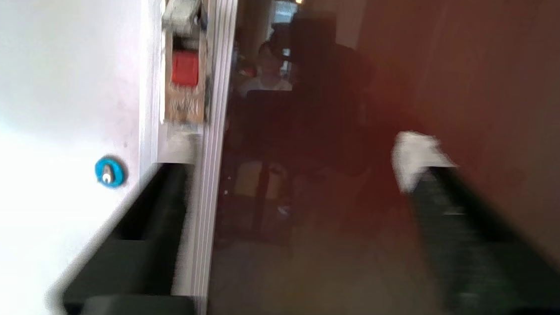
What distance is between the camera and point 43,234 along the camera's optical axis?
534mm

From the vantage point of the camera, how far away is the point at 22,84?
451mm

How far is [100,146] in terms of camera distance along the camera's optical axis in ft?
1.52

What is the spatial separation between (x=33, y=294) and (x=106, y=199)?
0.28m

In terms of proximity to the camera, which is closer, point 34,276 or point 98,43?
point 98,43

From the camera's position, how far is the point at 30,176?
0.50 meters

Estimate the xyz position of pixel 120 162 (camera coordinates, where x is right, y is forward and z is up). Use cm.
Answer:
(-23.7, 46.8, -0.8)

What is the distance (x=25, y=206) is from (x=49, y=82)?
22.6 centimetres

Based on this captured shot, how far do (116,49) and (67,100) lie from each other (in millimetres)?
115

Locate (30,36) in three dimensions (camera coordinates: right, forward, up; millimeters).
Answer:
(-343, 425, 167)

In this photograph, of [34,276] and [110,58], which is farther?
[34,276]

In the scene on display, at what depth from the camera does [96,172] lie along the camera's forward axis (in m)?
0.47

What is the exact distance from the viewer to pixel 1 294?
23.36 inches

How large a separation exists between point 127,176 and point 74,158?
0.09 metres

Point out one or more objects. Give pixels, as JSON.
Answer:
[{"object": "door", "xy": [312, 172]}]

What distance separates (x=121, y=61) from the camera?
1.373 feet

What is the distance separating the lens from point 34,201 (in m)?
0.52
